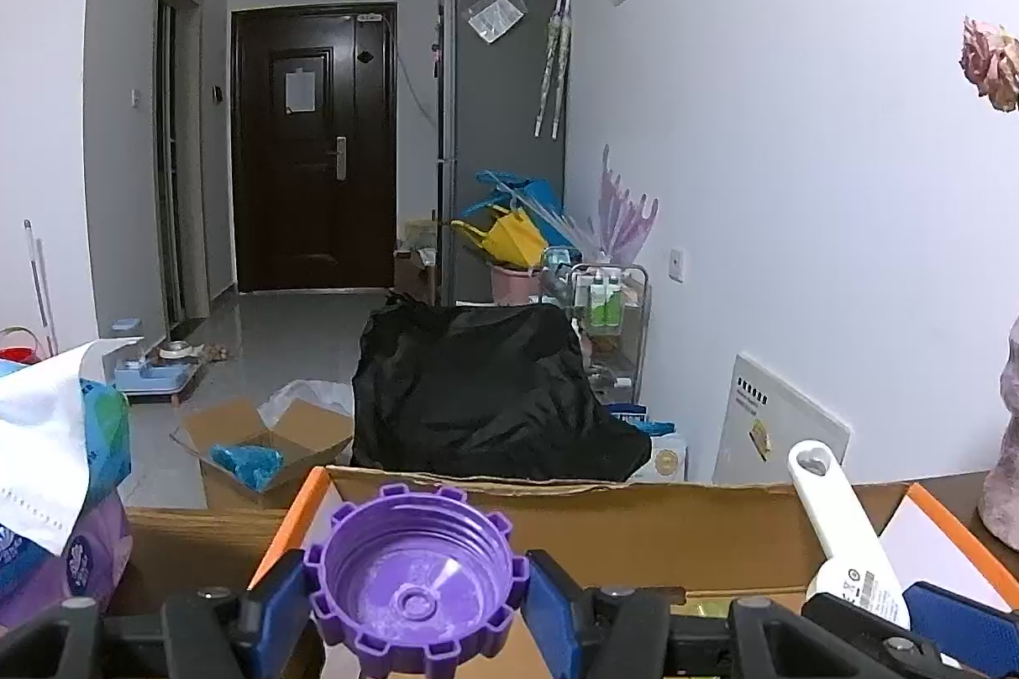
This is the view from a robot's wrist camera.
The distance from the cardboard box at pixel (312, 435) to the purple lid at pixel (419, 579) is 155.6 centimetres.
The purple lid appears at a camera distance of 15.6 centimetres.
For the purple lid, the width is 4.8 centimetres.
